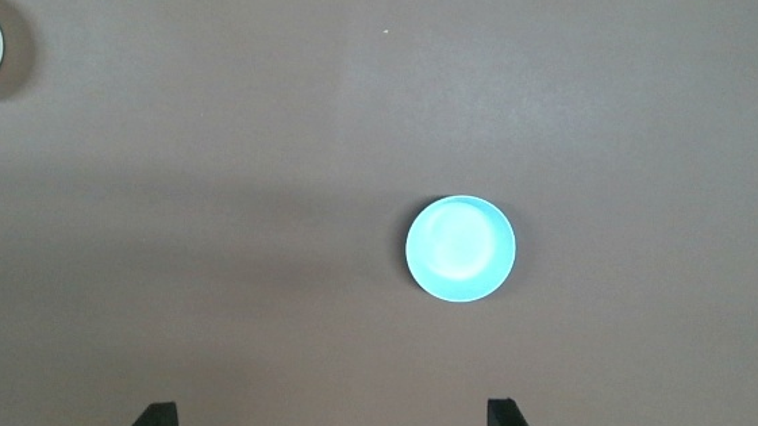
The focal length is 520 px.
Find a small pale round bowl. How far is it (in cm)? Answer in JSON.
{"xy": [460, 237], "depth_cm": 60.0}
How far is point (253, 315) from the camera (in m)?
0.64
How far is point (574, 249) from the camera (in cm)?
60.7
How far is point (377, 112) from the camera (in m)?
0.59
